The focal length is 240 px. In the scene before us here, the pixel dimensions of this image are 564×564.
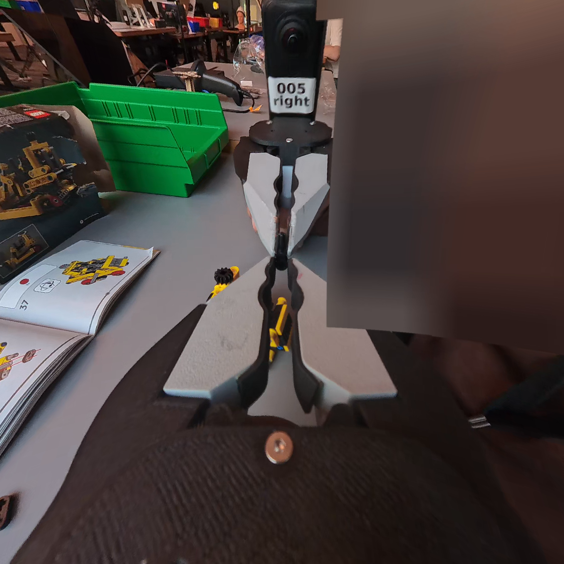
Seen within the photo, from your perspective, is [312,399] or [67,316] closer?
[312,399]

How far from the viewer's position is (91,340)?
20.6 centimetres

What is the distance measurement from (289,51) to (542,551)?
0.37 m

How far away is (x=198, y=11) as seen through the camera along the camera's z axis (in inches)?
182.46

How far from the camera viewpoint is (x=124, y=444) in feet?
0.18

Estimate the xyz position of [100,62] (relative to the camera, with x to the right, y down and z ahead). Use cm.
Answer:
(-53.2, -64.5, 69.4)

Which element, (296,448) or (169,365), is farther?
(169,365)

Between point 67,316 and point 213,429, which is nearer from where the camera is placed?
point 213,429

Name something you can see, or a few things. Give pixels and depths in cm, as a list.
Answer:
- open instruction booklet [70,293]: 22.1 cm
- grey table [171,226]: 32.5 cm
- green bin [158,137]: 30.6 cm

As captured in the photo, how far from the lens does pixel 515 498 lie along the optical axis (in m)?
0.16

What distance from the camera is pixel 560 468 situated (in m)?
0.15

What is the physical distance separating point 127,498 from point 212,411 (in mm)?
21

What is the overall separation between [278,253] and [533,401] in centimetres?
20.8

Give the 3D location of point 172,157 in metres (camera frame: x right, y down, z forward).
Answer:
(-0.150, -0.171, 0.325)

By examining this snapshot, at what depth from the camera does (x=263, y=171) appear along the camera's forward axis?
17.9 centimetres

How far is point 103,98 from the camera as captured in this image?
0.46 meters

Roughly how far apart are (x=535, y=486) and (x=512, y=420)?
38 mm

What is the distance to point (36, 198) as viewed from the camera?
24.8 centimetres
